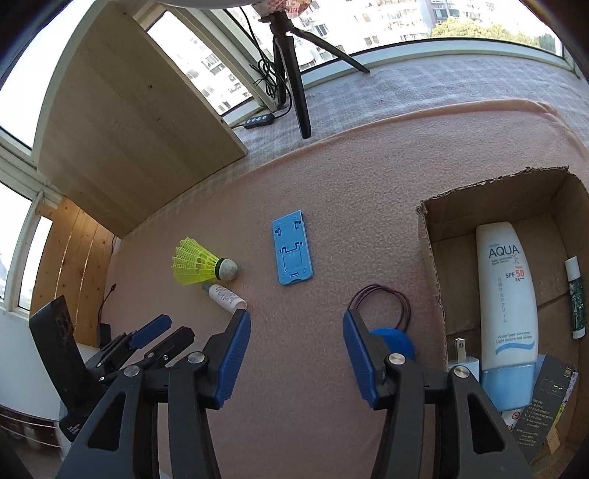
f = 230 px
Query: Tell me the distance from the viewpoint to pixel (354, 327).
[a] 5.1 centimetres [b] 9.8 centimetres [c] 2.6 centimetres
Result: b
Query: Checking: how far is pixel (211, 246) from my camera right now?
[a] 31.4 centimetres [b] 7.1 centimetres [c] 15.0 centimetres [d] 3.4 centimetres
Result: a
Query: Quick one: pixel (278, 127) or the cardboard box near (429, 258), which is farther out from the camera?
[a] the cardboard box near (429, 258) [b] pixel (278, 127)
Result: b
